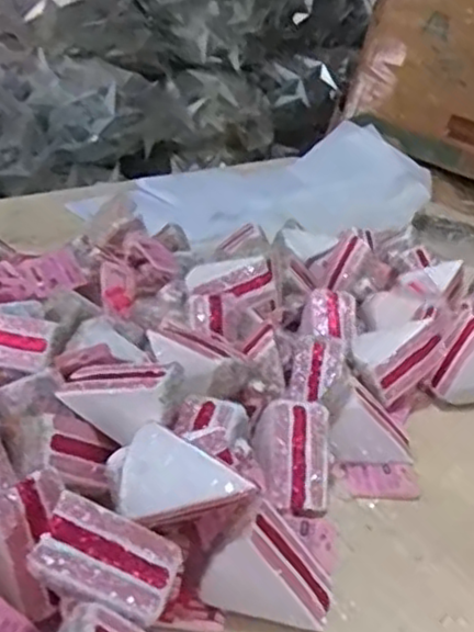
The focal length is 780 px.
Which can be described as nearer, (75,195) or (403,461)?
(403,461)

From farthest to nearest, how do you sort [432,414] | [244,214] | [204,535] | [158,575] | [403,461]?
[244,214]
[432,414]
[403,461]
[204,535]
[158,575]

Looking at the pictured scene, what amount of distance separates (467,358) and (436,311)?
0.060 m

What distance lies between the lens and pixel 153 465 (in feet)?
1.676

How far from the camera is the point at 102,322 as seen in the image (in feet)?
2.477

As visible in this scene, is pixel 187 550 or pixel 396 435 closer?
pixel 187 550

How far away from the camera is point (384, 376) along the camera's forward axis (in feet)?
2.456

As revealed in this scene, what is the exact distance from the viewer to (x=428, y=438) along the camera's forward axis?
0.740 m

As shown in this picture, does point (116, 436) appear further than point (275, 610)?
Yes

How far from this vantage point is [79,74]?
2.729 metres

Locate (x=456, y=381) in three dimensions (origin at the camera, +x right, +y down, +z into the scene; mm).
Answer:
(224, 66, 777)

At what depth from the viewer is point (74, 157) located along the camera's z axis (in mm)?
2795

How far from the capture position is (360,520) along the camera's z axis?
0.632m

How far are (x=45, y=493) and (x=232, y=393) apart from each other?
22.2cm

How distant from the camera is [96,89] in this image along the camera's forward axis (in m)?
2.725

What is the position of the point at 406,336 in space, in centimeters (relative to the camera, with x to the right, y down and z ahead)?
(17.1, 2.0, 77.2)

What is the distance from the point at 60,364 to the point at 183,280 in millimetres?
216

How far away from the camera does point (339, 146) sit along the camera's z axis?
1432mm

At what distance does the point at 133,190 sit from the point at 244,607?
81.1cm

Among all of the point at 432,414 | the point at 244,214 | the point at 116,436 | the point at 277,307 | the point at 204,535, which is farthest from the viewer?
the point at 244,214

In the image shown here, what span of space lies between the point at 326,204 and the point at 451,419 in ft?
2.019

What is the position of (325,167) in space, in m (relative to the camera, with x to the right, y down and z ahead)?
(0.160, -0.269, 1.394)

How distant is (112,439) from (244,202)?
0.718m
